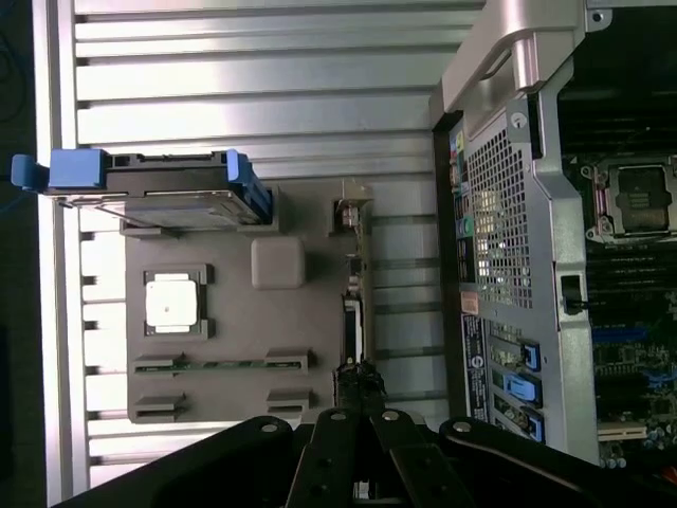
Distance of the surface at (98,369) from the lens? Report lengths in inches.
Looks like 14.7 inches.
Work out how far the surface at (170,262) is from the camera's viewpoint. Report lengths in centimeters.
The surface at (170,262) sits about 36.9 centimeters away.
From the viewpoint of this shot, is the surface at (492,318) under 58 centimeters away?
yes
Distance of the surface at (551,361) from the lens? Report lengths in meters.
0.219 meters, roughly.
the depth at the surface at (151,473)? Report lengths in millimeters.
Approximately 87 millimeters.
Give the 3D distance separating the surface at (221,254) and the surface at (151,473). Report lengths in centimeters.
They're about 29.7 centimeters apart.
